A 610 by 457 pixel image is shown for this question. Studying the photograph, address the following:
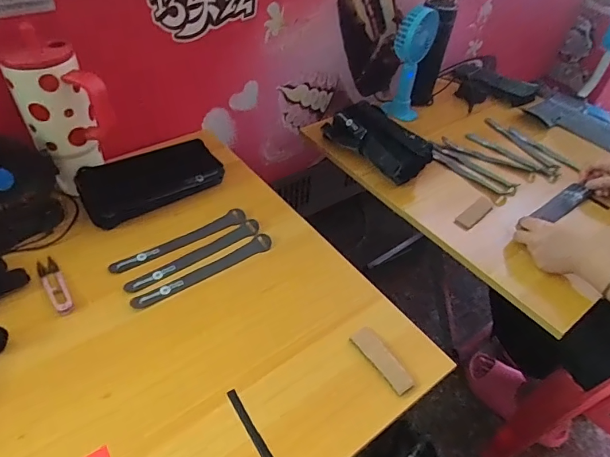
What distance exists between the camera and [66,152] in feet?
1.967

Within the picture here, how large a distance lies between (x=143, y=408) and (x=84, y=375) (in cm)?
7.9

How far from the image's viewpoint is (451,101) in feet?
3.187

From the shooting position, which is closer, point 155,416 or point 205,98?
point 155,416

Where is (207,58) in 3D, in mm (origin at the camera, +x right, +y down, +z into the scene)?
(-166, -290, 729)

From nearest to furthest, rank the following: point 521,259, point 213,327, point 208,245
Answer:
point 213,327
point 208,245
point 521,259

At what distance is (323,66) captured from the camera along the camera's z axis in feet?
2.897

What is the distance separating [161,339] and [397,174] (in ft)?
1.574

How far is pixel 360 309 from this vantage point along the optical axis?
0.542 m

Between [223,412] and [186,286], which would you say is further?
[186,286]

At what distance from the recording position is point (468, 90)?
98.4 centimetres

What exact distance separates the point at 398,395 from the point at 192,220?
1.204 feet

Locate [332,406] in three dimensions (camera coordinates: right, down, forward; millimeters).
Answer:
(30, 190, 457)

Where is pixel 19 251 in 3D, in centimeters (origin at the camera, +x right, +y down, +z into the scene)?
(-37.6, 3.0, 56.5)

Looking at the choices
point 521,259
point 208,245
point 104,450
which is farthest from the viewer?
point 521,259

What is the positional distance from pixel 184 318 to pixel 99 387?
0.113 meters

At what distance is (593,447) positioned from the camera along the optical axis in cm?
104.7

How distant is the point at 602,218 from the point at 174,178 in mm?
777

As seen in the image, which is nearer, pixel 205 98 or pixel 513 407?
pixel 205 98

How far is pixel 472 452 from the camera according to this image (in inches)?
38.91

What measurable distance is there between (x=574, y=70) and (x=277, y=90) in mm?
1123

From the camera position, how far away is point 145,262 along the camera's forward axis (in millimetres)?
579

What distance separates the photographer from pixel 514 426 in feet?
3.275
